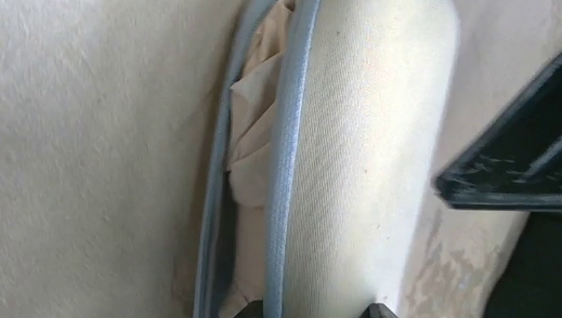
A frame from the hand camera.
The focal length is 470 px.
Question: the depth at pixel (156, 203)?
Answer: 6.2 inches

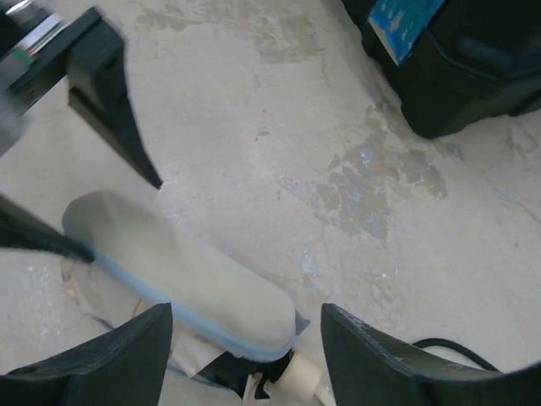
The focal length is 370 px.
Question: the depth at pixel (418, 105)?
Answer: 14.8 inches

